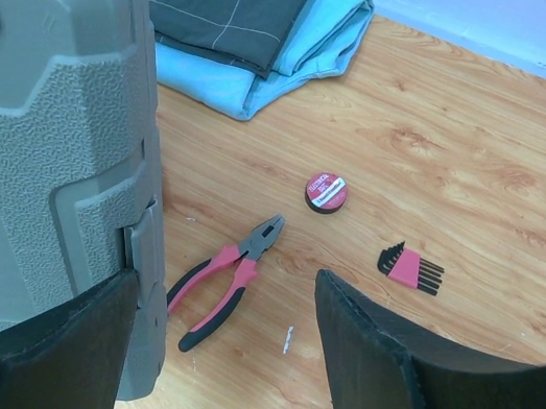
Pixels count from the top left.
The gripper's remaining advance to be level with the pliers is 17.1 cm.
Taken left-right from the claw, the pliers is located 2.6 cm to the right.
